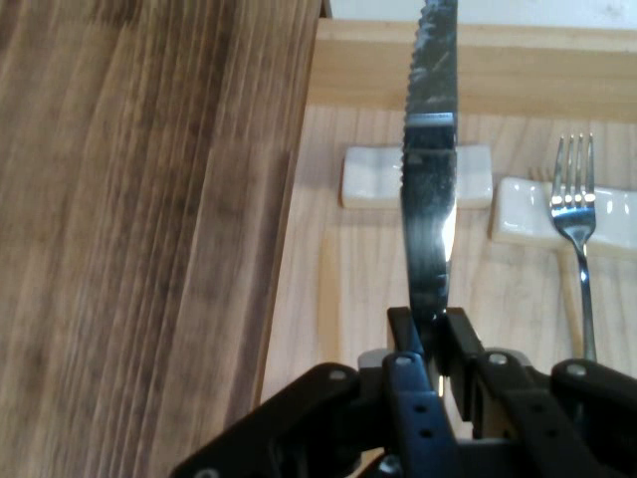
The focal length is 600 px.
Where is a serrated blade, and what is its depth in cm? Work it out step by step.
Position in the image: (428, 193)
Edge pixels: (404, 164), (455, 165)
Span in the image = √((455 - 404)² + (165 - 164)²) = 51 px
Real span ≈ 1.3 cm
Distance from the camera = focal length · real span / span in the image = 600 · 1.3 / 51 = 15.3 cm
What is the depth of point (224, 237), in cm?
33.8
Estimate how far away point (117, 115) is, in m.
0.368
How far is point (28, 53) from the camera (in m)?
0.390
